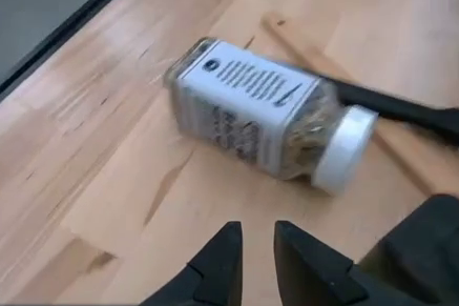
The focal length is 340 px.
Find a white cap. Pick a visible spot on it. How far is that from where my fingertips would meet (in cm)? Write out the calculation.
Where the fingertips would meet: at (259, 243), depth ≈ 10.9 cm
White cap: at (345, 150), depth ≈ 15.5 cm
Forward = object depth - fingertip depth = 15.5 - 10.9 = 4.6 cm
Right of the fingertips ≈ 4.3 cm
Down from the fingertips ≈ -3.4 cm
Distance = sqrt(forward^2 + right^2 + down^2) = sqrt(4.6^2 + 4.3^2 + (-3.4)^2) = 7.2 cm
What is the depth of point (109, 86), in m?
0.233
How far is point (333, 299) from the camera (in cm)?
6.2
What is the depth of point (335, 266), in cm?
7.5
